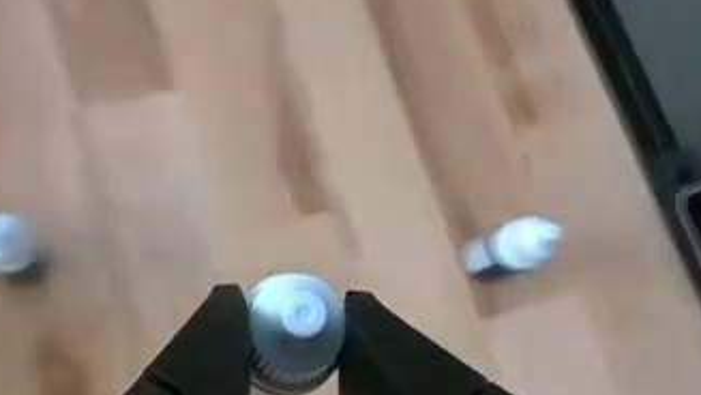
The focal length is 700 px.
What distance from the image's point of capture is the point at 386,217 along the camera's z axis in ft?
0.912

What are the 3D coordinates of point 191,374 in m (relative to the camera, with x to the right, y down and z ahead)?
(-0.017, 0.019, 0.074)

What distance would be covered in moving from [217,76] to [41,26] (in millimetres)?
73

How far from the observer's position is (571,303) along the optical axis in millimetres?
288

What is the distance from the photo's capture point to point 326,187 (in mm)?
275

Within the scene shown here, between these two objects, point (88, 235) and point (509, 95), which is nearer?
point (88, 235)

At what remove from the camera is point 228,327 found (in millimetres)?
89

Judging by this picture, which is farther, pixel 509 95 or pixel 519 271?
pixel 509 95

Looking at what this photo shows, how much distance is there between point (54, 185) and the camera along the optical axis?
0.246 m

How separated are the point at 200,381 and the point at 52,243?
0.191m

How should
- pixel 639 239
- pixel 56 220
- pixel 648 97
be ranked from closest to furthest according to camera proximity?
pixel 56 220, pixel 639 239, pixel 648 97

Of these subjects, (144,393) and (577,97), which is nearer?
(144,393)

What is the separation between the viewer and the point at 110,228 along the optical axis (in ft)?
0.811

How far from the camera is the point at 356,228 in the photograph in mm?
273

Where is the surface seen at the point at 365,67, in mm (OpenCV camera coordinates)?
(5, -54, 295)

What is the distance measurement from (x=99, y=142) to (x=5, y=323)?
0.246 feet

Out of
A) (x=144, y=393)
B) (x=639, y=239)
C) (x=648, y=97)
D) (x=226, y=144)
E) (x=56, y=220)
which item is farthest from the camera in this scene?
(x=648, y=97)

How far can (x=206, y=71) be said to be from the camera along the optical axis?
0.275 meters

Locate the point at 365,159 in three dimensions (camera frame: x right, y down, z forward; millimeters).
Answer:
(5, -15, 283)

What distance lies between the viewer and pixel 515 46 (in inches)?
12.50

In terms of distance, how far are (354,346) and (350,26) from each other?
0.743ft

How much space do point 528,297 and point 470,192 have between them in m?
0.047

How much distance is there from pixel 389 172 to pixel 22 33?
0.156 meters
